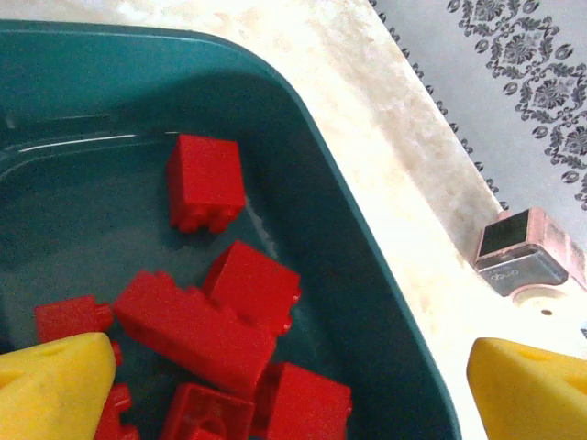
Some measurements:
The lateral correction needed for the teal bin at (339, 238) is to the right.
The gripper's remaining advance to be level with the teal bin at (339, 238) is 92 mm.
